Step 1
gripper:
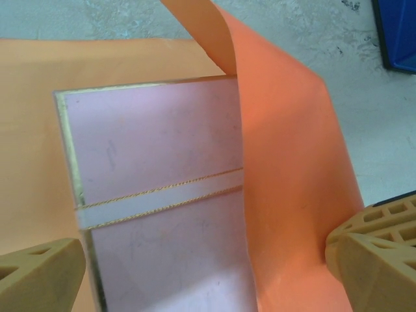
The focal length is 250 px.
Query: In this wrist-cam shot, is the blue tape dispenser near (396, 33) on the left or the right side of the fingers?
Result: right
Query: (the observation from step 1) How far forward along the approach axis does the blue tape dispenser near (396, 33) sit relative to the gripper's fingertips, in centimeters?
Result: 25.6 cm
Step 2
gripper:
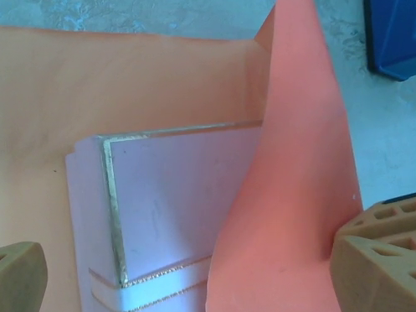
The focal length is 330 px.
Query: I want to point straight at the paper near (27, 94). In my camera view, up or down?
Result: up
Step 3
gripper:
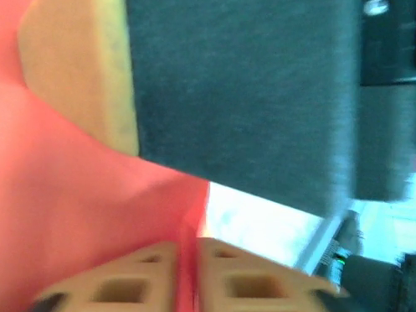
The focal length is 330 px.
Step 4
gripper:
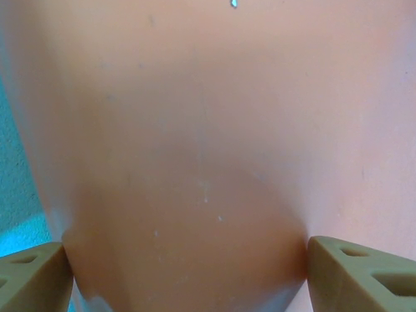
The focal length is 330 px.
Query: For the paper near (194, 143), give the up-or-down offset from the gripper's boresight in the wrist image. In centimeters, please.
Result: 3.6 cm up
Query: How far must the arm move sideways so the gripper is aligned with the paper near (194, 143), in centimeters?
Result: 0.2 cm right
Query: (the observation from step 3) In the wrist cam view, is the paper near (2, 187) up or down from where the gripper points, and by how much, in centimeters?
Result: 2.8 cm up
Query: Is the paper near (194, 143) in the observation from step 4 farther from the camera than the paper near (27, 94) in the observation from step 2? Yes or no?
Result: no
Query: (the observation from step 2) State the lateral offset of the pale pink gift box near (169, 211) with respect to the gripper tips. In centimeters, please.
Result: 0.6 cm left
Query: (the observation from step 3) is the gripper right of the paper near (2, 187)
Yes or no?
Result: yes
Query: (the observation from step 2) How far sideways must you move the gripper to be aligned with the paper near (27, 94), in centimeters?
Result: 8.2 cm left
